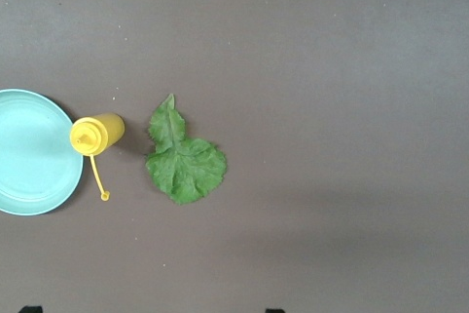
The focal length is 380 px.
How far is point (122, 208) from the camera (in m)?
0.63
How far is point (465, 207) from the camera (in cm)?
62.0
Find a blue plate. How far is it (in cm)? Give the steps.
Pixel: (18, 161)
Edge pixels: (0, 91), (35, 214)
Apparent span = √((35 - 0)² + (214 - 91)²) = 128 px
Actual span ≈ 19.7 cm
Distance = focal length × actual span / apparent span = 380 × 19.7 / 128 = 58.5 cm
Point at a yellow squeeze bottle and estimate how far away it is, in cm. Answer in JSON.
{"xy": [94, 134], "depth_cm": 44.6}
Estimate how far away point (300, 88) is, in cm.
57.9
